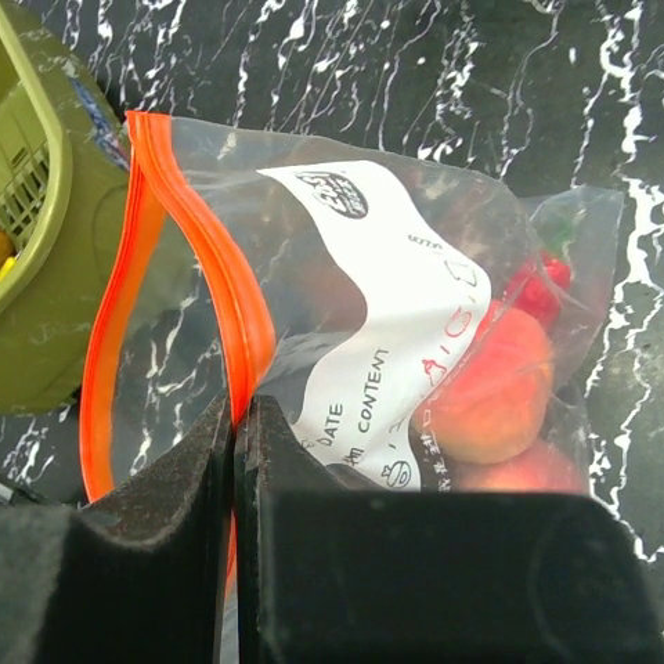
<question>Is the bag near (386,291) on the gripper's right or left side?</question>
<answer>right</answer>
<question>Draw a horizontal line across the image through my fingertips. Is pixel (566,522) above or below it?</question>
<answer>below</answer>
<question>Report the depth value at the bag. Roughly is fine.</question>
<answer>172 millimetres</answer>
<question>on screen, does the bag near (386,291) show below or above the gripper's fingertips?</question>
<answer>above</answer>
